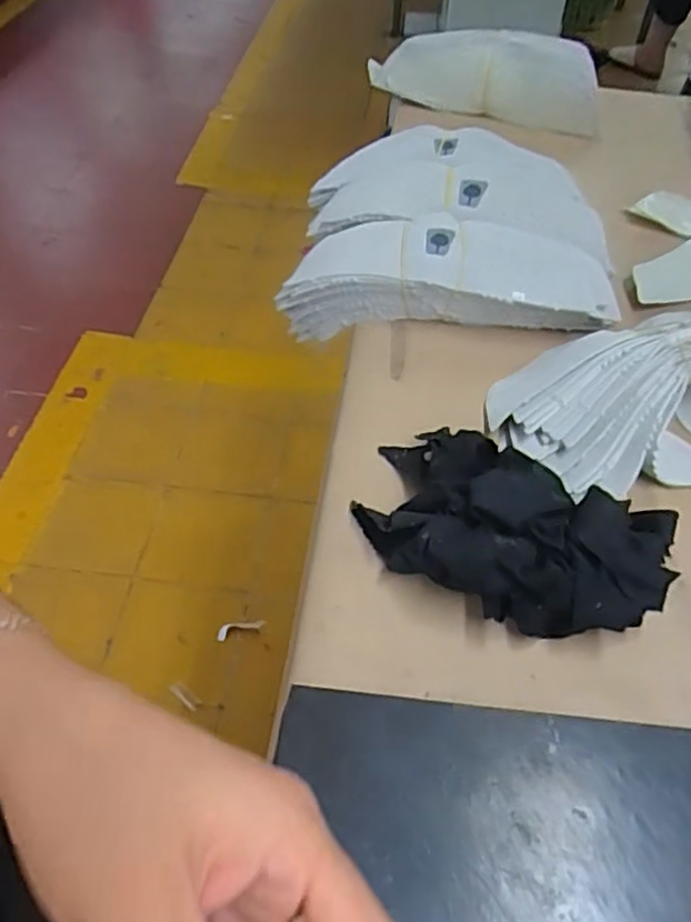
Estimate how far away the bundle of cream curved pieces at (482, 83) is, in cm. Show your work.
Edge pixels: (367, 60), (597, 99)
Real span ≈ 21.6 cm
Span in pixels = √((597 − 367)² + (99 − 60)²) = 233 px
Focal length ≈ 710 px
Depth = focal length × real span / span in pixels = 710 × 21.6 / 233 = 65.8 cm
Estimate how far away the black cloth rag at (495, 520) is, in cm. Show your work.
Edge pixels: (377, 452), (679, 576)
Real span ≈ 15.6 cm
Span in pixels = √((679 − 377)² + (576 − 452)²) = 326 px
Depth = focal length × real span / span in pixels = 710 × 15.6 / 326 = 34.0 cm
